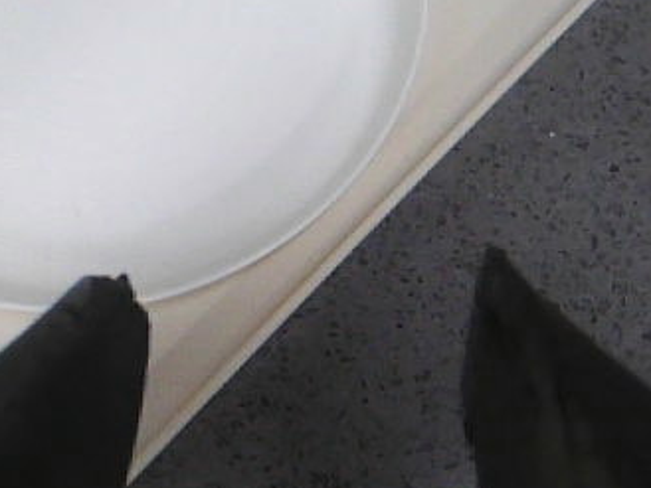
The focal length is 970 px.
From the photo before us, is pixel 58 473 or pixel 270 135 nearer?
pixel 58 473

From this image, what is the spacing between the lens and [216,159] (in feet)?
0.866

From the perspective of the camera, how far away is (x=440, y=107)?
0.270 metres

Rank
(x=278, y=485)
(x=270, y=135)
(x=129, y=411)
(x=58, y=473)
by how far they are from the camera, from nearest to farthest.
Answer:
(x=58, y=473) < (x=129, y=411) < (x=278, y=485) < (x=270, y=135)

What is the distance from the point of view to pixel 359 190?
26.1 cm

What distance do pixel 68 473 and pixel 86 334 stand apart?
1.4 centimetres

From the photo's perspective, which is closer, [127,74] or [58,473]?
[58,473]

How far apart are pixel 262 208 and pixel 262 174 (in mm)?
10

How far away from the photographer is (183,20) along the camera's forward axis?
10.87 inches

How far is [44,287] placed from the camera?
250 mm

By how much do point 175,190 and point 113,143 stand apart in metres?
0.023

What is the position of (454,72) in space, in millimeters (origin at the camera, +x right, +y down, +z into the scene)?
(37, -49, 274)

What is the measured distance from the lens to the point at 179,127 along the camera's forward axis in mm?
267

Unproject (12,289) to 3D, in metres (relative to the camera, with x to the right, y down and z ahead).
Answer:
(-0.078, 0.011, 0.246)

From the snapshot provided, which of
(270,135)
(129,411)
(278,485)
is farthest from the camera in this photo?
(270,135)

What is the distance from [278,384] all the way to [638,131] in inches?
4.76

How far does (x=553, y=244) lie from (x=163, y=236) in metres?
0.103

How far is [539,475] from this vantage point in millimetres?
100

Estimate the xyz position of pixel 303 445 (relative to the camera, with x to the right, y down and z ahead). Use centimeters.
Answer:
(-0.5, 4.9, 24.7)

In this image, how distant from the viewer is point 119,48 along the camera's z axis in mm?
274

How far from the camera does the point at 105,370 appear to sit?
0.110 meters

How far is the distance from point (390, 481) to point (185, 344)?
0.198ft

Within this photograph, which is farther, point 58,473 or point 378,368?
point 378,368
